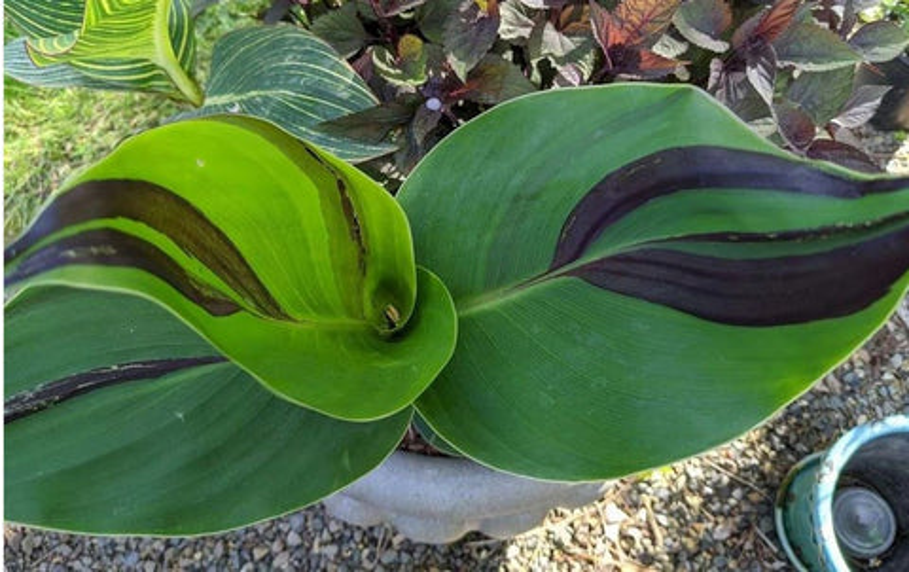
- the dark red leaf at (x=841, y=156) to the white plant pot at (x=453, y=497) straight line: 53 cm
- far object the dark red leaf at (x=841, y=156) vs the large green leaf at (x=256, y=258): The dark red leaf
